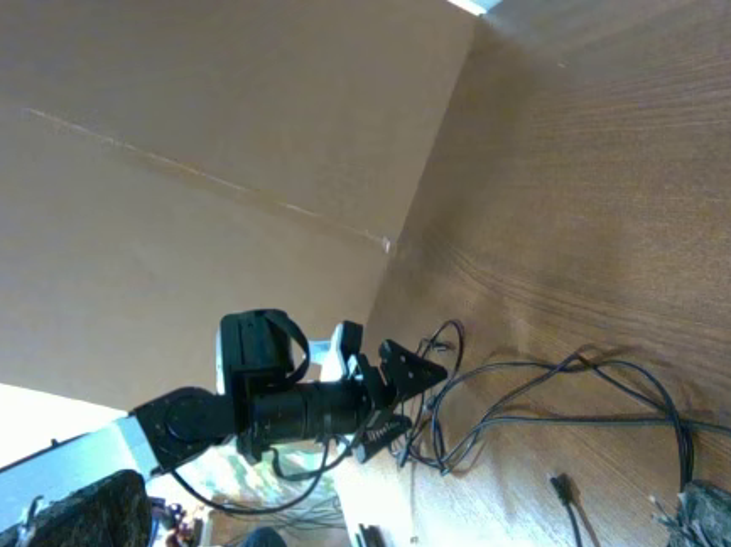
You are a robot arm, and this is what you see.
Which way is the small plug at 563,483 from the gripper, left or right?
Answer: To grasp the small plug at 563,483, the jaws have to slide right.
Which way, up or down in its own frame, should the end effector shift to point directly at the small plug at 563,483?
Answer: For pointing at the small plug at 563,483, the required vertical shift in the gripper's own frame is down.
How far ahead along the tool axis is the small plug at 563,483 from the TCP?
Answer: Measured along the approach axis, the fingertips are short of the small plug at 563,483 by 22.8 centimeters.
